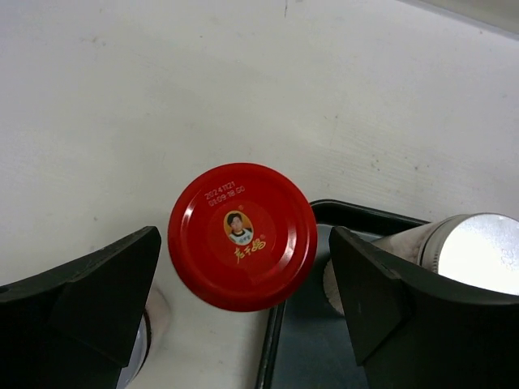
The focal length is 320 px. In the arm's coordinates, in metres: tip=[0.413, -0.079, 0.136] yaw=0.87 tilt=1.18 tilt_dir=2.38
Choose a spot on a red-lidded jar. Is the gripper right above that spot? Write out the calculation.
Red-lidded jar: pixel (242, 231)
Going straight down, the gripper lands at: (243, 234)
Gap right in the image ≈ -0.002 m
Gap up in the image ≈ -0.001 m
Image right, in the arm's axes = (cos(yaw), sin(yaw)) = (cos(0.87), sin(0.87)) = (0.645, 0.764)
Image up, in the arm's axes = (-sin(yaw), cos(yaw)) = (-0.764, 0.645)
Move = gap right × image right + gap up × image up = -0.002 × (0.645, 0.764) + (-0.001) × (-0.764, 0.645) = (-0.001, -0.002) m
Target = tip + move = (0.413, -0.079) + (-0.001, -0.002) = (0.412, -0.081) m
Length of the move = √((-0.001)² + (-0.002)²) = 0.002 m
Lined up (within 0.02 m)? 0.002 < 0.02, so yes
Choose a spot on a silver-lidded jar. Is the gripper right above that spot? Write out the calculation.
Silver-lidded jar: pixel (471, 249)
Going straight down, the gripper lands at: (243, 234)
Gap right in the image ≈ 0.093 m
Gap up in the image ≈ -0.011 m
Image right, in the arm's axes = (cos(yaw), sin(yaw)) = (cos(0.87), sin(0.87)) = (0.645, 0.764)
Image up, in the arm's axes = (-sin(yaw), cos(yaw)) = (-0.764, 0.645)
Move = gap right × image right + gap up × image up = 0.093 × (0.645, 0.764) + (-0.011) × (-0.764, 0.645) = (0.068, 0.064) m
Target = tip + move = (0.413, -0.079) + (0.068, 0.064) = (0.481, -0.015) m
Length of the move = √(0.068² + 0.064²) = 0.093 m
Lined up (within 0.02 m)? 0.093 ≥ 0.02, so no
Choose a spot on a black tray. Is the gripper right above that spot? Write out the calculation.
Black tray: pixel (306, 352)
Going straight down, the gripper lands at: (243, 234)
Gap right in the image ≈ 0.063 m
Gap up in the image ≈ -0.072 m
Image right, in the arm's axes = (cos(yaw), sin(yaw)) = (cos(0.87), sin(0.87)) = (0.645, 0.764)
Image up, in the arm's axes = (-sin(yaw), cos(yaw)) = (-0.764, 0.645)
Move = gap right × image right + gap up × image up = 0.063 × (0.645, 0.764) + (-0.072) × (-0.764, 0.645) = (0.096, 0.002) m
Target = tip + move = (0.413, -0.079) + (0.096, 0.002) = (0.509, -0.077) m
Length of the move = √(0.096² + 0.002²) = 0.096 m
Lined up (within 0.02 m)? 0.096 ≥ 0.02, so no
